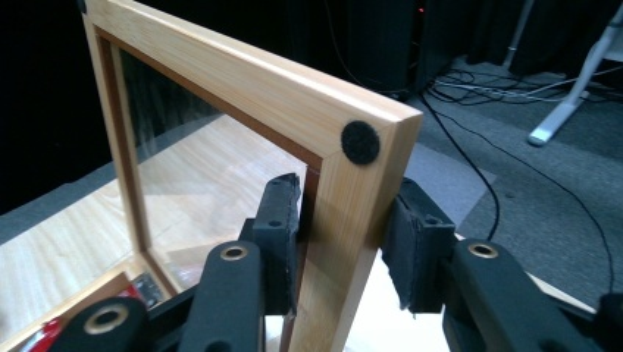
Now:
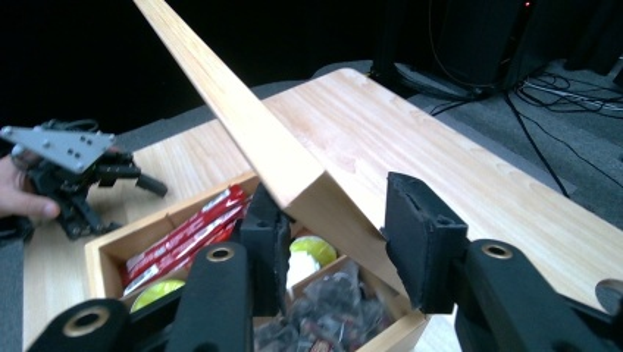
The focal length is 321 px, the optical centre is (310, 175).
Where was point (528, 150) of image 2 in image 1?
[448, 147]
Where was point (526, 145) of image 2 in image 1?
[447, 142]
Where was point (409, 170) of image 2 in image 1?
hidden
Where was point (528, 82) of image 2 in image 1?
[438, 81]
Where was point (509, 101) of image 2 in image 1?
[424, 102]
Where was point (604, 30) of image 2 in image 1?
[491, 25]
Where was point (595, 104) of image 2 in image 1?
[498, 93]
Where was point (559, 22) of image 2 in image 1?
[452, 23]
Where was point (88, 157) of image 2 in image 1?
out of view
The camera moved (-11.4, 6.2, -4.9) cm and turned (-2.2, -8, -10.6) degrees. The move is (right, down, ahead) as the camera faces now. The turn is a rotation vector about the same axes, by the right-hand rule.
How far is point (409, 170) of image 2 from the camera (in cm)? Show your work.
Same point in image 1: hidden, so can't triangulate
Depth by eye ≈ 45.1 cm
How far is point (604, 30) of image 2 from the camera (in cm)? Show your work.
Same point in image 1: (491, 25)
Lens distortion: small
Corrected for the turn = (491, 25) rotated by (2.2, 8, 10.6) degrees = (590, 38)
Disparity in x = 590 - 604 = -14 px
Pixels from centre = 590 - 310 = 280 px
Depth = (focal length · move right - pixels from centre · move ahead) / disparity = (321 · (-11.4) - 280 · (-4.9)) / (-14) = (-3659.4 - (-1372)) / (-14) = -2287.4 / (-14) = 163.4 cm
